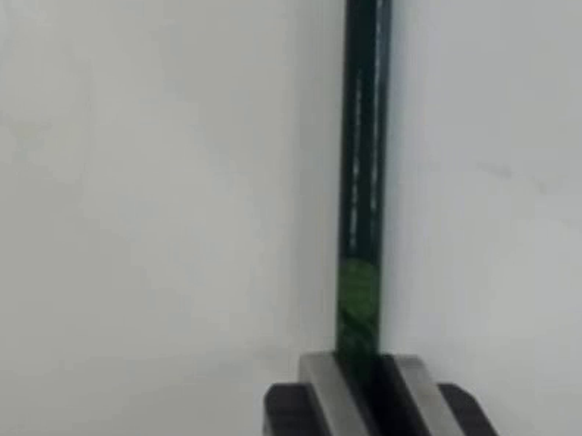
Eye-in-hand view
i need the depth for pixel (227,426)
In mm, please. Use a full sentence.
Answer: The z-distance from the camera to pixel (227,426) is 174 mm.
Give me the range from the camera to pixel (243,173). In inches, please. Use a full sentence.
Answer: The range from the camera to pixel (243,173) is 6.6 in.
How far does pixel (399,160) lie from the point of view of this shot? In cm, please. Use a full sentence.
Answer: In this image, the depth of pixel (399,160) is roughly 16.9 cm.
